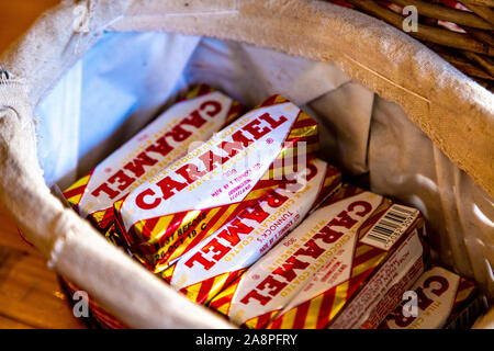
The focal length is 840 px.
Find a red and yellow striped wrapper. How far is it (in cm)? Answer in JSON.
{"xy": [328, 264], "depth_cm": 32.2}
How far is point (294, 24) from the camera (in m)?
0.361
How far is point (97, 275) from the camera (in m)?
0.274
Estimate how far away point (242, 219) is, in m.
0.339
